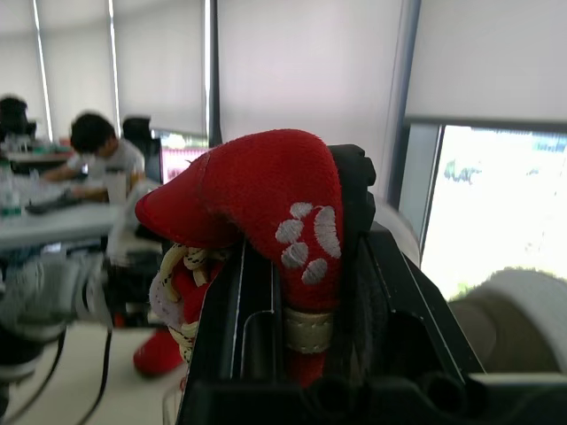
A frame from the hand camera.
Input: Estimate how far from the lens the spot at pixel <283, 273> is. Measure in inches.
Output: 2.7 inches
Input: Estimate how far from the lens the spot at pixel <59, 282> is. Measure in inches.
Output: 12.3 inches
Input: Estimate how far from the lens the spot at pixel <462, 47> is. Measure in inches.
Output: 35.8 inches
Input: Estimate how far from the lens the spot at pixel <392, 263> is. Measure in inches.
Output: 2.6 inches
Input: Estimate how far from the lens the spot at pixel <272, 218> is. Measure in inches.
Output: 2.6 inches
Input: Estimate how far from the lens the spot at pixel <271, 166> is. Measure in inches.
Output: 2.7 inches
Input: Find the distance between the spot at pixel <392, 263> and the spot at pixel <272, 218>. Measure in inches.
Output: 1.0 inches
